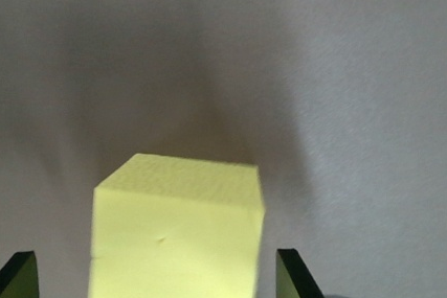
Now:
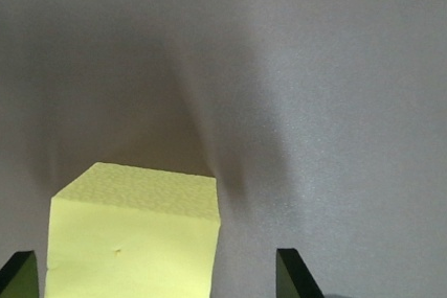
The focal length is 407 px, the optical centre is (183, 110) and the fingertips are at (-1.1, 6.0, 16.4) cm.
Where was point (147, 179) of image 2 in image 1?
[187, 169]
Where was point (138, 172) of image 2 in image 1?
[179, 162]
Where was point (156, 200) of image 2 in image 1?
[198, 189]
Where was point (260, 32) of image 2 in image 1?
[301, 18]
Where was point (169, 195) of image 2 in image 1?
[210, 184]
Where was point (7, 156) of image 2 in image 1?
[50, 148]
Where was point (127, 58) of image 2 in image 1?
[165, 48]
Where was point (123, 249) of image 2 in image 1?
[166, 239]
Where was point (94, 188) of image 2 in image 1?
[136, 178]
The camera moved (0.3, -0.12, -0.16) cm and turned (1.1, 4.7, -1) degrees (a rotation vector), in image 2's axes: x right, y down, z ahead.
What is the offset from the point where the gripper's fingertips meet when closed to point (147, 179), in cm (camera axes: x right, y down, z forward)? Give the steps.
Same point in image 1: (187, 169)
Lens distortion: small
With the camera's turn undone = (187, 169) rotated by (-1.1, -4.7, 1) degrees = (152, 177)
Shift in x = 152 - 147 = 5 px, too small to triangulate
Estimated depth ~ 17.9 cm
Right of the camera = (x - centre x) * depth / focal length = (147 - 183) * 17.9 / 407 = -1.6 cm
Down from the camera = (y - centre y) * depth / focal length = (179 - 110) * 17.9 / 407 = 3.0 cm
Offset = (right, down, depth) - fingertips = (-1.6, 3.0, 17.9) - (-1.1, 6.0, 16.4) = (-0.5, -3.0, 1.5) cm
Between the fingers? no
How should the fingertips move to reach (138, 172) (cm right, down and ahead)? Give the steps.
Same point in image 1: (179, 162)
Lens distortion: small
With the camera's turn undone = (179, 162) rotated by (-1.1, -4.7, 1) degrees = (144, 170)
Shift in x = 144 - 138 = 6 px, too small to triangulate
Estimated depth ~ 19.1 cm
Right of the camera = (x - centre x) * depth / focal length = (138 - 183) * 19.1 / 407 = -2.1 cm
Down from the camera = (y - centre y) * depth / focal length = (172 - 110) * 19.1 / 407 = 2.9 cm
Offset = (right, down, depth) - fingertips = (-2.1, 2.9, 19.1) - (-1.1, 6.0, 16.4) = (-1.0, -3.1, 2.7) cm
Between the fingers? no
